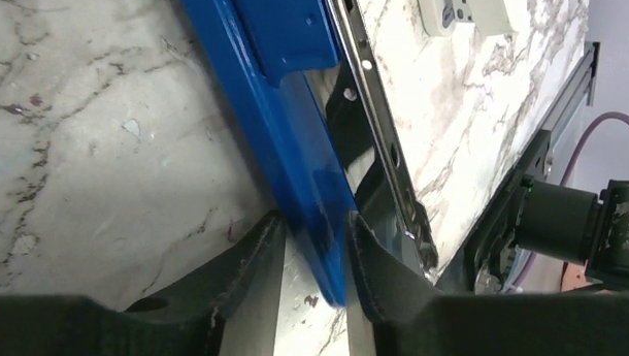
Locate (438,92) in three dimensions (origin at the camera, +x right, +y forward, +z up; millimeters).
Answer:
(66, 233, 46)

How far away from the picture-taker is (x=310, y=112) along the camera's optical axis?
129mm

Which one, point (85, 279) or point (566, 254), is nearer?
point (85, 279)

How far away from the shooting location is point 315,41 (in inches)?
3.92

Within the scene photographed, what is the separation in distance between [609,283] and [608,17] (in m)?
0.364

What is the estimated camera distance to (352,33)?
0.105m

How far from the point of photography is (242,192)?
0.456ft

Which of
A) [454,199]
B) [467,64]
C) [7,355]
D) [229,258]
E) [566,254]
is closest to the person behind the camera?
[7,355]

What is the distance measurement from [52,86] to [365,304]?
75 millimetres

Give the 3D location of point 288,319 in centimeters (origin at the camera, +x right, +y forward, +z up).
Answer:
(-1.0, 17.3, -5.4)

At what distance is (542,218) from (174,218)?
0.332 metres

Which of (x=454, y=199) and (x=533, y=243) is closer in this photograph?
(x=454, y=199)

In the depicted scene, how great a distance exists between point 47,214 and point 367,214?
0.300ft

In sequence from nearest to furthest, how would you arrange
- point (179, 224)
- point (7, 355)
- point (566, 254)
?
point (7, 355), point (179, 224), point (566, 254)

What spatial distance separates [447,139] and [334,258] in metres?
0.132

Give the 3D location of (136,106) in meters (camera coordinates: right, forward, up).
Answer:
(-0.042, 0.106, 0.017)

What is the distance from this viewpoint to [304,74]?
0.124 m

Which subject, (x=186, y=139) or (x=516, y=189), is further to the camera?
(x=516, y=189)

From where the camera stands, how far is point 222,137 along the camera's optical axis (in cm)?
12.8

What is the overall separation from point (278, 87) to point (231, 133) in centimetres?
2.5

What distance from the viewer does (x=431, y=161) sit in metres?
0.246

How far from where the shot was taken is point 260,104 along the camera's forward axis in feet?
0.370

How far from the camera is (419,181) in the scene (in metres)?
0.239
